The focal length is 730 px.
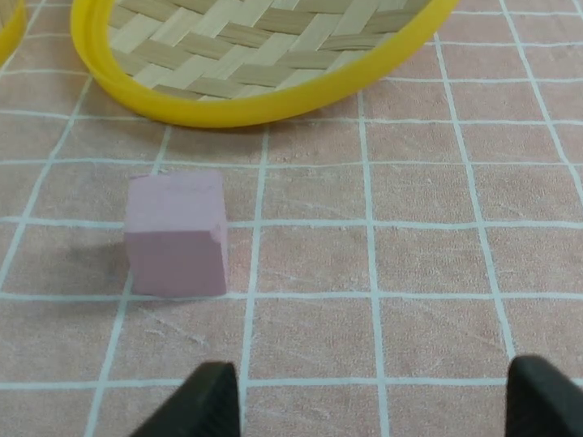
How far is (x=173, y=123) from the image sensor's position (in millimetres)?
363

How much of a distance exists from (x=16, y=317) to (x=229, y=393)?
19.7cm

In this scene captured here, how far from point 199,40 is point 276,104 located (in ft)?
0.311

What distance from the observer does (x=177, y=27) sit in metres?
0.422

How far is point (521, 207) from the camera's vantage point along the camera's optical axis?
12.63 inches

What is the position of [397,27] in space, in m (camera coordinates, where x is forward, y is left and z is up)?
(0.360, -0.052, 0.094)

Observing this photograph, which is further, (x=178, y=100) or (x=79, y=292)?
(x=178, y=100)

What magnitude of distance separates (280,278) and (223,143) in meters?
0.093

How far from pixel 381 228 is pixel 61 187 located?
0.144m

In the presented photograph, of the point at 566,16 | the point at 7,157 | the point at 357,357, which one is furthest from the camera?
the point at 566,16

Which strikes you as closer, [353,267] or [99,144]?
[353,267]

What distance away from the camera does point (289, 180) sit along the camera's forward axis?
337 millimetres

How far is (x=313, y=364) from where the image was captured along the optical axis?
10.29 inches

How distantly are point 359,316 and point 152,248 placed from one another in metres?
0.080

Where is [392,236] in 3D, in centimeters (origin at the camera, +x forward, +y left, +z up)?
(30.9, -4.3, -0.8)

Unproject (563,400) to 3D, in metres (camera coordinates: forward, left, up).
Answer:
(0.096, -0.036, -0.024)

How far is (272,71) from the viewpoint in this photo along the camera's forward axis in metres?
0.375

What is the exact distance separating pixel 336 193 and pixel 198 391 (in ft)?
0.757

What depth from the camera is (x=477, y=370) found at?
0.258 m

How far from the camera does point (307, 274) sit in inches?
11.58

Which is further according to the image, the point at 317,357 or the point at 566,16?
the point at 566,16

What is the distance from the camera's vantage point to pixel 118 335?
0.900ft

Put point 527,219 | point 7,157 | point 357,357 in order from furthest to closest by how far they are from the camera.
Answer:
point 7,157
point 527,219
point 357,357
